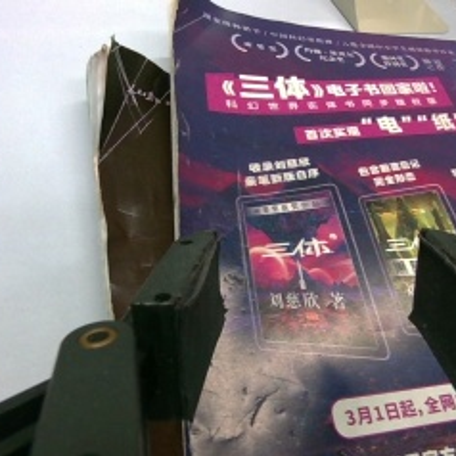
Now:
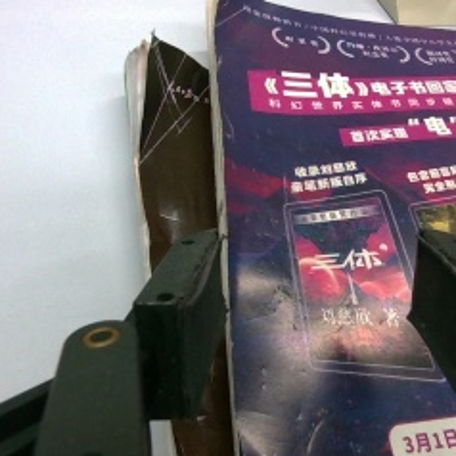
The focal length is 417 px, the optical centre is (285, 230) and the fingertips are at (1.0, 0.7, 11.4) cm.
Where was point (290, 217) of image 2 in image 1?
[242, 209]
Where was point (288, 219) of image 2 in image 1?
[241, 211]
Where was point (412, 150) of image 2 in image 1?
[364, 147]
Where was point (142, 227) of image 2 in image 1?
[100, 221]
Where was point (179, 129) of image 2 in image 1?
[139, 129]
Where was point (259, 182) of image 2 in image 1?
[213, 177]
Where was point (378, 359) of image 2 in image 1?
[323, 339]
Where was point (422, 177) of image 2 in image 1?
[372, 171]
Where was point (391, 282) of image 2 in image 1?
[340, 268]
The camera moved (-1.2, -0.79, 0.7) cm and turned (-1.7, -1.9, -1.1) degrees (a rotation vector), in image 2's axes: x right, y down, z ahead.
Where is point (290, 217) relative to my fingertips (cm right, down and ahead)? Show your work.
Match in image 1: (242, 209)
Lens distortion: small
Corrected for the turn = (242, 209) rotated by (1.7, 1.9, 1.1) degrees = (256, 196)
Parallax in x = 256 - 290 = -34 px
Pixels from centre = 256 - 285 = -29 px
Depth = (focal length * move right - pixels from centre * move ahead) / parallax = (417 * (-1.2) - (-29) * 0.7) / (-34) = (-500.4 - (-20.3)) / (-34) = -480.1 / (-34) = 14.1 cm
Right of the camera = (x - centre x) * depth / focal length = (290 - 285) * 14.1 / 417 = 0.2 cm
Down from the camera = (y - centre y) * depth / focal length = (217 - 230) * 14.1 / 417 = -0.4 cm
Offset = (right, down, depth) - fingertips = (0.2, -0.4, 14.1) - (1.0, 0.7, 11.4) = (-0.8, -1.1, 2.7) cm
Would closing now pinch that exact spot? no
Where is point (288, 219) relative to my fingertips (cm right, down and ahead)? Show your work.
Match in image 1: (241, 211)
Lens distortion: small
Corrected for the turn = (241, 211) rotated by (1.7, 1.9, 1.1) degrees = (255, 198)
Parallax in x = 255 - 288 = -33 px
Pixels from centre = 255 - 285 = -30 px
Depth = (focal length * move right - pixels from centre * move ahead) / parallax = (417 * (-1.2) - (-30) * 0.7) / (-33) = (-500.4 - (-21)) / (-33) = -479.4 / (-33) = 14.5 cm
Right of the camera = (x - centre x) * depth / focal length = (288 - 285) * 14.5 / 417 = 0.1 cm
Down from the camera = (y - centre y) * depth / focal length = (219 - 230) * 14.5 / 417 = -0.4 cm
Offset = (right, down, depth) - fingertips = (0.1, -0.4, 14.5) - (1.0, 0.7, 11.4) = (-0.9, -1.1, 3.1) cm
Would closing now pinch that exact spot? no
